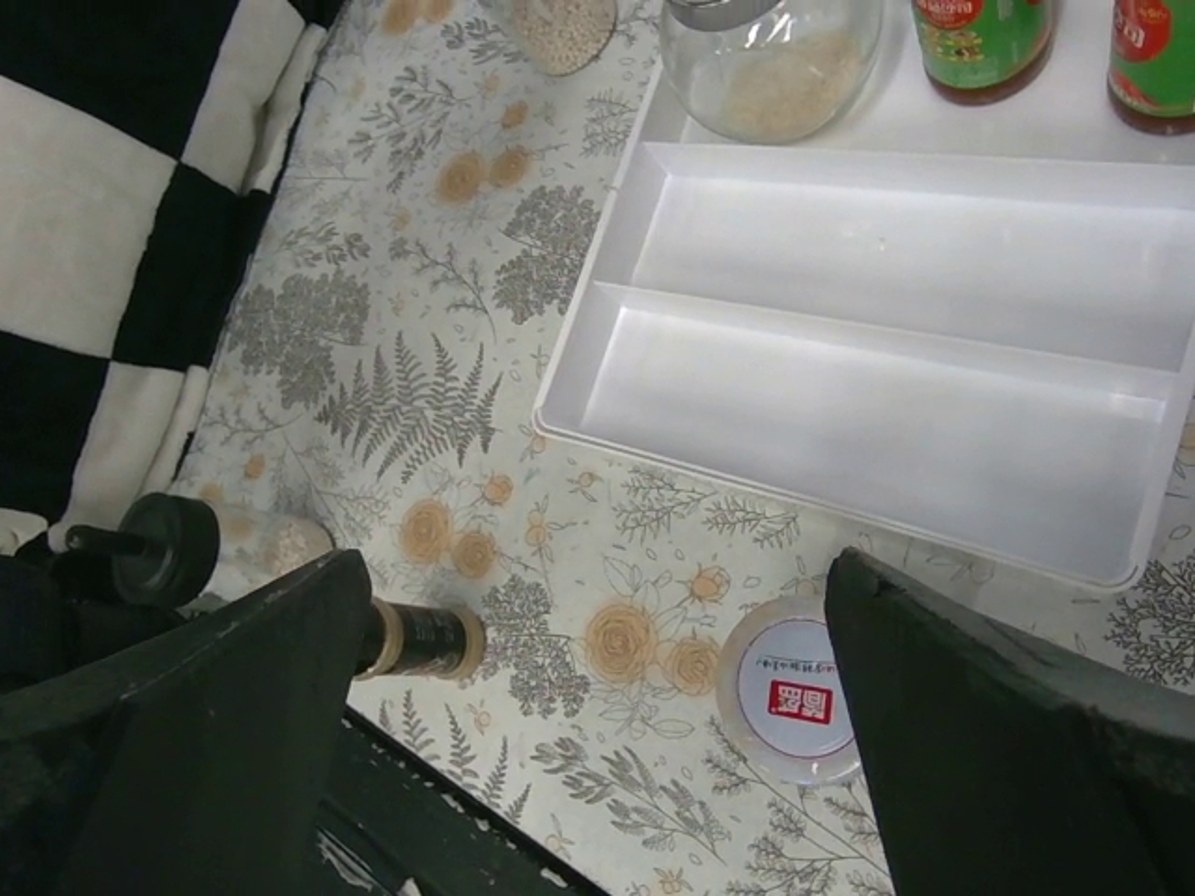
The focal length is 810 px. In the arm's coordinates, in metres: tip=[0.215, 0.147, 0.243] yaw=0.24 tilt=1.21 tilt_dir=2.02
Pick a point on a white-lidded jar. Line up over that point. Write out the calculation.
White-lidded jar: pixel (779, 689)
Where the gripper would land: (872, 631)
Offset right in the image ~ -0.012 m
Offset up in the image ~ -0.024 m
Image right, in the arm's axes = (cos(yaw), sin(yaw)) = (cos(0.24), sin(0.24)) = (0.971, 0.238)
Image up, in the arm's axes = (-sin(yaw), cos(yaw)) = (-0.238, 0.971)
Move = offset right * image right + offset up * image up = -0.012 * (0.971, 0.238) + (-0.024) * (-0.238, 0.971) = (-0.006, -0.026) m
Target = tip + move = (0.215, 0.147) + (-0.006, -0.026) = (0.209, 0.121) m
Length of the move = sqrt((-0.006)**2 + (-0.026)**2) = 0.027 m
Lined up already (within 0.02 m)? 0.027 >= 0.02, so no
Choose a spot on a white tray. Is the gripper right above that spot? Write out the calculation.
White tray: pixel (889, 322)
Where the gripper would land: (872, 631)
Offset right in the image ~ 0.022 m
Offset up in the image ~ 0.140 m
Image right, in the arm's axes = (cos(yaw), sin(yaw)) = (cos(0.24), sin(0.24)) = (0.971, 0.238)
Image up, in the arm's axes = (-sin(yaw), cos(yaw)) = (-0.238, 0.971)
Move = offset right * image right + offset up * image up = 0.022 * (0.971, 0.238) + 0.140 * (-0.238, 0.971) = (-0.012, 0.141) m
Target = tip + move = (0.215, 0.147) + (-0.012, 0.141) = (0.203, 0.288) m
Length of the move = sqrt((-0.012)**2 + 0.141**2) = 0.142 m
Lined up (within 0.02 m)? 0.142 >= 0.02, so no
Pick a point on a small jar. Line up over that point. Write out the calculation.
Small jar: pixel (768, 60)
Where the gripper would land: (872, 631)
Offset right in the image ~ -0.005 m
Offset up in the image ~ 0.245 m
Image right, in the arm's axes = (cos(yaw), sin(yaw)) = (cos(0.24), sin(0.24)) = (0.971, 0.238)
Image up, in the arm's axes = (-sin(yaw), cos(yaw)) = (-0.238, 0.971)
Move = offset right * image right + offset up * image up = -0.005 * (0.971, 0.238) + 0.245 * (-0.238, 0.971) = (-0.063, 0.237) m
Target = tip + move = (0.215, 0.147) + (-0.063, 0.237) = (0.152, 0.384) m
Length of the move = sqrt((-0.063)**2 + 0.237**2) = 0.245 m
Lined up already (within 0.02 m)? 0.245 >= 0.02, so no
